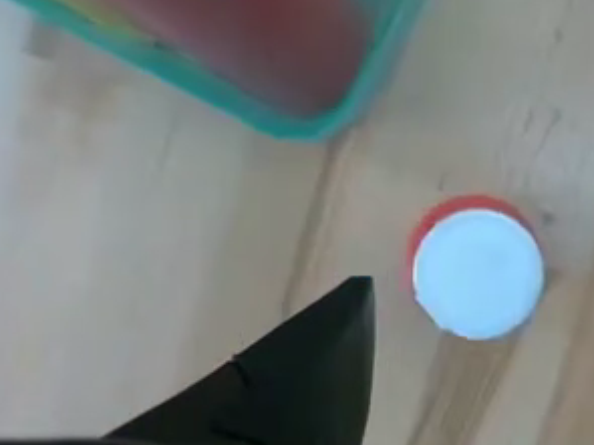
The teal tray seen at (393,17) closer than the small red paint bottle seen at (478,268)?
no
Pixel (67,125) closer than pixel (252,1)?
no
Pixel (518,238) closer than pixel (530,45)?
yes
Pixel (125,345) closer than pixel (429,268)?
no
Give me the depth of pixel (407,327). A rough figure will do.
23 centimetres
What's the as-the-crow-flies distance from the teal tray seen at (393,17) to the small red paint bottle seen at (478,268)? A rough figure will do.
13 centimetres
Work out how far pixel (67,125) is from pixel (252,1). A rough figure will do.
15 centimetres
